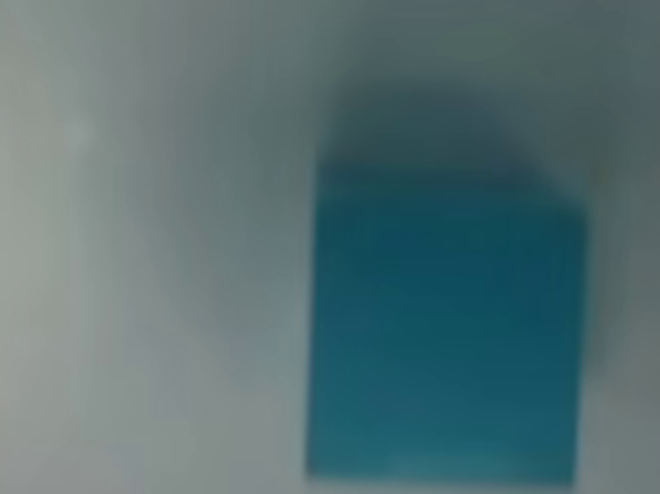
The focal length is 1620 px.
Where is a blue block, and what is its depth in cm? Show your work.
Location: (450, 279)
Opposite edges: (441, 479), (454, 180)
Size in pixels = sqrt((454 - 441)^2 + (479 - 180)^2) = 299 px
Actual size ≈ 4.3 cm
Distance from the camera = focal length * actual size / size in pixels = 1620 * 4.3 / 299 = 23.3 cm
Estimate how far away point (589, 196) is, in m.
0.27
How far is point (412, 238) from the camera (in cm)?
23.6
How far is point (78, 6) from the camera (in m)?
0.27
